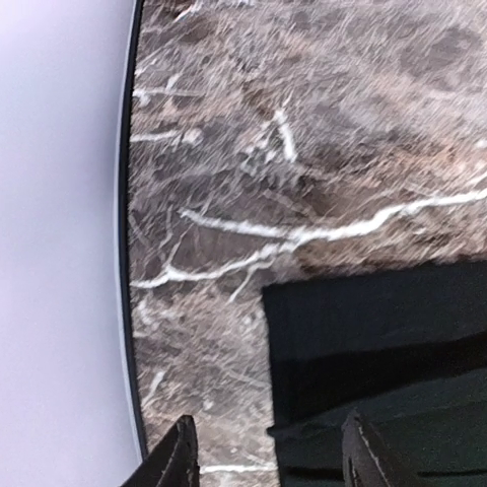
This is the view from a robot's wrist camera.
Which direction and how far sideways to align the fingertips with the black garment at (467,359) in millimetres? Answer: right 125mm
Given the gripper's current pointing direction, how far ahead of the fingertips is the black garment at (467,359) in millimetres? Answer: 78mm
